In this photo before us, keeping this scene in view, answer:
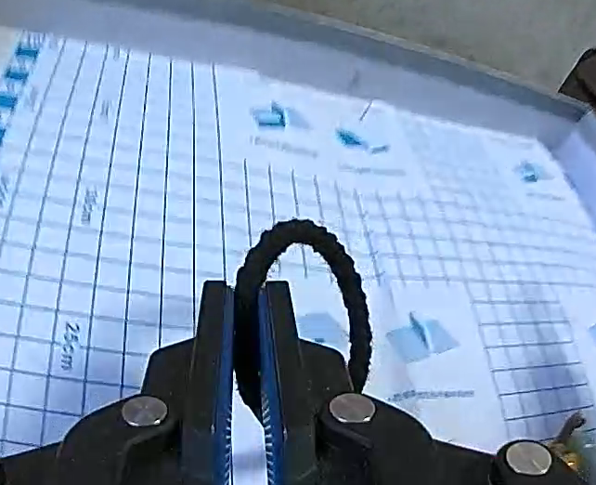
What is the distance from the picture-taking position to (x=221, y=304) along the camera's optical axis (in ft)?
0.375

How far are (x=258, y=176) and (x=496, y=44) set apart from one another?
2.090m

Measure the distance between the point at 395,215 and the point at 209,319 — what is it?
132 millimetres

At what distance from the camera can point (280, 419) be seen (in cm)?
8.7

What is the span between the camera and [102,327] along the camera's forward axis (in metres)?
0.153

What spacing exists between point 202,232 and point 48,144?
2.44 inches

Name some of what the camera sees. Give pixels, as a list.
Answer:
- black braided bracelet (349, 286)

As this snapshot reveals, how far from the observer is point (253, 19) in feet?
0.776

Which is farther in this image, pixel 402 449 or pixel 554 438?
pixel 554 438

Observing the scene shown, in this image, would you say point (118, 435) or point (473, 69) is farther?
point (473, 69)

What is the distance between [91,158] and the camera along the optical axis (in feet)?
0.610

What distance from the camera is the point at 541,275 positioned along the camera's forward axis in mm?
238

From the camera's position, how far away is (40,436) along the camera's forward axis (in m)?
0.128

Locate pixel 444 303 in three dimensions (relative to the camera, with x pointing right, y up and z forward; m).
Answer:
(0.054, -0.023, 0.206)

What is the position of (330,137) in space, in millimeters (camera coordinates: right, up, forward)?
(14, 45, 241)

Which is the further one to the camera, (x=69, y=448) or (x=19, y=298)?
(x=19, y=298)

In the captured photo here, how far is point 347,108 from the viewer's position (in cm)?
26.0

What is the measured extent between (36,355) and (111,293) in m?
0.030
